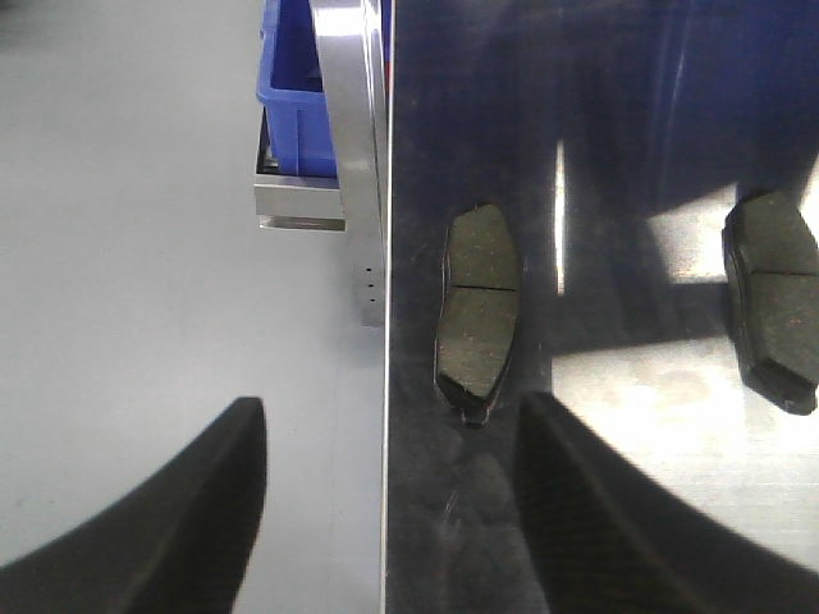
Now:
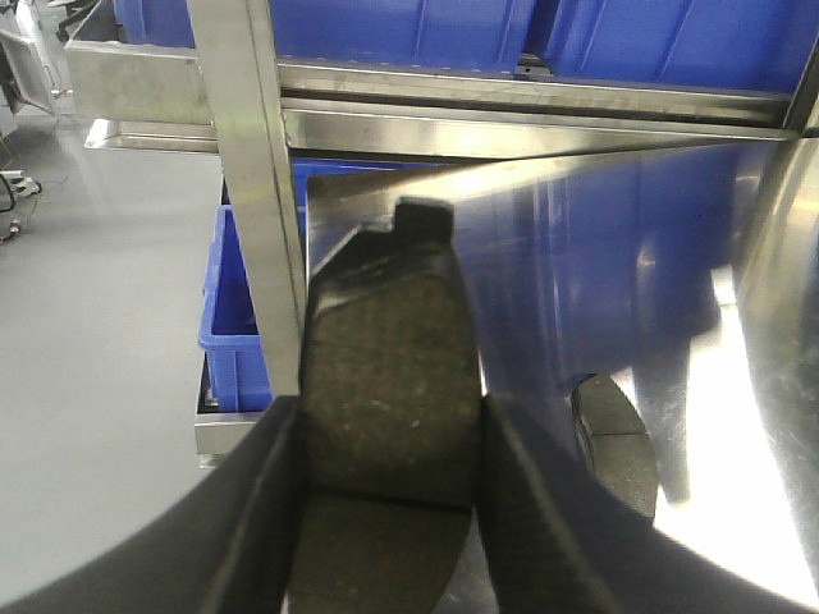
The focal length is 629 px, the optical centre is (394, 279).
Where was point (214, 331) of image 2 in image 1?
[273, 84]
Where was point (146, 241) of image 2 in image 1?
out of view
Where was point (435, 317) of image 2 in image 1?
moved
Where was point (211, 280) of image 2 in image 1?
[270, 20]
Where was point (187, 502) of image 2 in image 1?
on the gripper
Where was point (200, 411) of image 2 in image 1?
[259, 170]
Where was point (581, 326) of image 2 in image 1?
[752, 122]
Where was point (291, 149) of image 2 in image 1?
out of view
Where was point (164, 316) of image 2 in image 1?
[219, 59]
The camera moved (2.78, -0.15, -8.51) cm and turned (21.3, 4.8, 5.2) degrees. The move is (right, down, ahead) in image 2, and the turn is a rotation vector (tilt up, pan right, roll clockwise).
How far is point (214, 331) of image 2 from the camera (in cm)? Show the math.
Same point in image 1: (273, 84)
Lens distortion: small
With the camera's turn undone = (273, 84) rotated by (-21.3, -4.8, -5.2) degrees = (216, 336)
Shift in y = 336 - 331 = 5 px, too small to triangulate
Depth by eye ≈ 88.4 cm
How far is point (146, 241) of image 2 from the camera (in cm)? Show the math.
Same point in image 1: out of view, so can't triangulate
Depth by eye ≈ 187.4 cm
